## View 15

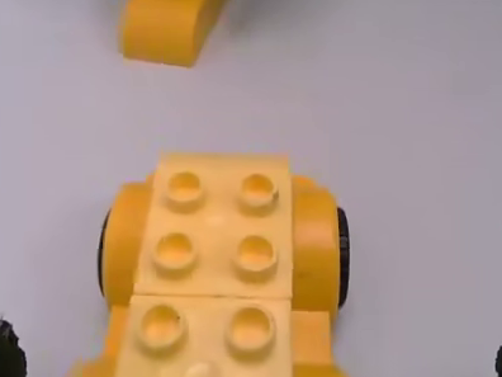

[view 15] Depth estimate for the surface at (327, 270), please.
0.114 metres
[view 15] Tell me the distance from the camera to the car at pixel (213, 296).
0.098 metres
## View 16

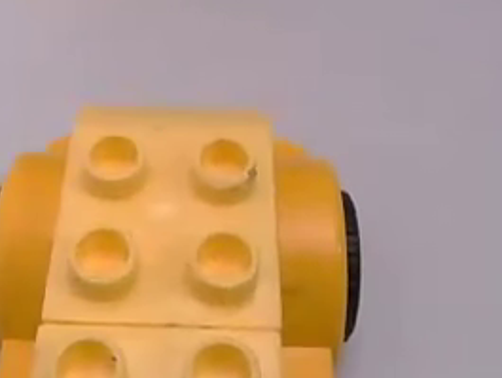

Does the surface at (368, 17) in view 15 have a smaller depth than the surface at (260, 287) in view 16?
no
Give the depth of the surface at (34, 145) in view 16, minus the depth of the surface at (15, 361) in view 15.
0.068 metres
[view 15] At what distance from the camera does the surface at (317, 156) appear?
0.173 metres
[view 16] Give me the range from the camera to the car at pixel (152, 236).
0.104 metres
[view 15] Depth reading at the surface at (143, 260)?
0.102 metres
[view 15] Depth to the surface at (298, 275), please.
0.113 metres
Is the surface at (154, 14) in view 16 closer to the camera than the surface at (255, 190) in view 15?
no
